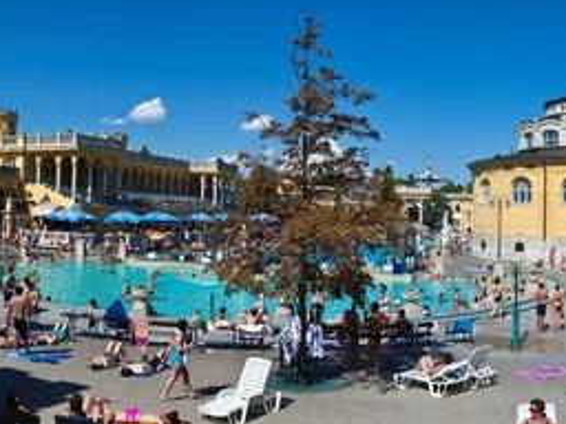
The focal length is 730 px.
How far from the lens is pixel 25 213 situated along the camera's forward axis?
70.7m

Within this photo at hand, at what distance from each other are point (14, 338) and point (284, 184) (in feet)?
28.1

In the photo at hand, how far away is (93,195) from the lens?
7040 centimetres

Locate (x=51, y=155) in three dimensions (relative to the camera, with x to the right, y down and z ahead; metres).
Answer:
(-21.18, -5.39, 71.92)

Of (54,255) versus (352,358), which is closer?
(352,358)

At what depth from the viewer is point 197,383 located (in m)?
15.2

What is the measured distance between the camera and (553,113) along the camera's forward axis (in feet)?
211

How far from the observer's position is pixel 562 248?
5019 centimetres

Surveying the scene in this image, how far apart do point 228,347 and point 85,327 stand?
17.4 feet

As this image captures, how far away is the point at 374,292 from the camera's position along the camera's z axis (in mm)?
38410

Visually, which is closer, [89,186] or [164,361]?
[164,361]

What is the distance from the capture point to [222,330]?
72.4 ft

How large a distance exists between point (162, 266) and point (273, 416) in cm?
3466

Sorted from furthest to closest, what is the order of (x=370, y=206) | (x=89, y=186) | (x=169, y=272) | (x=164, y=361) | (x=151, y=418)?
1. (x=89, y=186)
2. (x=169, y=272)
3. (x=164, y=361)
4. (x=370, y=206)
5. (x=151, y=418)

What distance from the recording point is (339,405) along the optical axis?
13054 mm

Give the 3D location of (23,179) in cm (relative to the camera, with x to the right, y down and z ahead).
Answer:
(-2365, -311, 7193)

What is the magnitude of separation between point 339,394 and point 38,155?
6312 centimetres

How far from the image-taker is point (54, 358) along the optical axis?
17.8 meters

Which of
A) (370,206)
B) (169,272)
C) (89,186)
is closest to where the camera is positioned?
(370,206)

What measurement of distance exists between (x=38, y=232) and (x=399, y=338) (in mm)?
46572

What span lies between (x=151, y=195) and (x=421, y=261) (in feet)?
140

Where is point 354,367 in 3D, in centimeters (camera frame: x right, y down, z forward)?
(160, 339, 1601)

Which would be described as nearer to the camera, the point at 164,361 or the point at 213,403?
the point at 213,403
